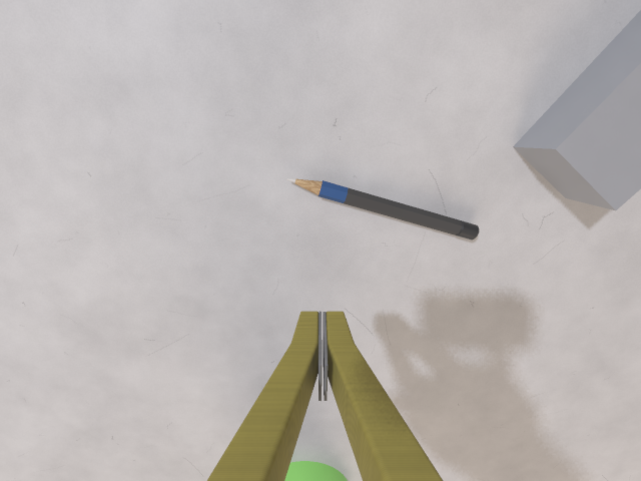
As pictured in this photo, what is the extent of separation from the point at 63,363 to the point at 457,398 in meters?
0.323

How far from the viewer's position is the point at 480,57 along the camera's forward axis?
15.4 centimetres

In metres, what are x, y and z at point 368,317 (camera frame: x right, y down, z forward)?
(0.036, 0.058, 0.212)

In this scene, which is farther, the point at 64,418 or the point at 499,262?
the point at 64,418

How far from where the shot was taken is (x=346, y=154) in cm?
17.1

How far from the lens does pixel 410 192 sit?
17.9cm

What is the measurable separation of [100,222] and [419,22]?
0.734 feet

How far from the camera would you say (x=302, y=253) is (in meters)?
0.193

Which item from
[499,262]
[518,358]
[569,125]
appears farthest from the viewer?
[518,358]

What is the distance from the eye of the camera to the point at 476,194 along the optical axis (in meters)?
0.180

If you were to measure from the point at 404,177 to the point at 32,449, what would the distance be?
1.307 feet

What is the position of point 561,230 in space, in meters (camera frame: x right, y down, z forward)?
(0.162, -0.006, 0.189)

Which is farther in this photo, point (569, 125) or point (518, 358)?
point (518, 358)

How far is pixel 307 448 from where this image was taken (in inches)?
10.27

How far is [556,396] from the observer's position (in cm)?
24.2

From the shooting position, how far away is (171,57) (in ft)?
0.500

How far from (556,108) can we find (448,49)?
6.9 centimetres
